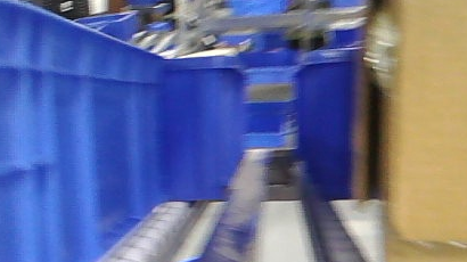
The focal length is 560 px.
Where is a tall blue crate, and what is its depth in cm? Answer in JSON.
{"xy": [202, 100], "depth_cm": 64.6}
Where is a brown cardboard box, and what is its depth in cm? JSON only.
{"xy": [455, 140], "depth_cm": 30.5}
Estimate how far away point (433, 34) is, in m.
0.304
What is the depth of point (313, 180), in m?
0.684
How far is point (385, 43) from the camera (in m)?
0.316
